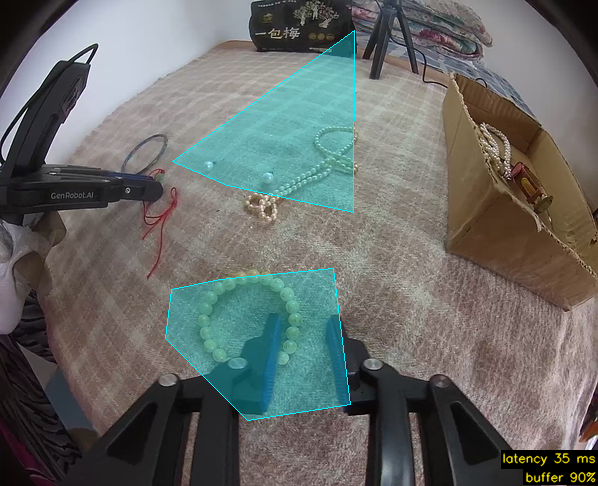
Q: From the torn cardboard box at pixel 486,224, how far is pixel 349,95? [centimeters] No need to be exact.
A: 23 cm.
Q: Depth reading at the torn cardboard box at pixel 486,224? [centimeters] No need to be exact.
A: 10 cm.
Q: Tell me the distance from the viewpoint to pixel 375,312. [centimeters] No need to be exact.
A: 12 cm.
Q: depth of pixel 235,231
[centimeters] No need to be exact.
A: 15 cm.
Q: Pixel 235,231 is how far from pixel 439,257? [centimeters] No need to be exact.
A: 14 cm.
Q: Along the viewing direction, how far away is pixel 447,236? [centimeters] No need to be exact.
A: 13 cm.
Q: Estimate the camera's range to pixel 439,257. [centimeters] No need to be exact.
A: 13 cm.
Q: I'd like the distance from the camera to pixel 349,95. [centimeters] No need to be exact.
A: 23 cm.
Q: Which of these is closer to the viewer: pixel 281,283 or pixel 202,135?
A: Pixel 281,283.
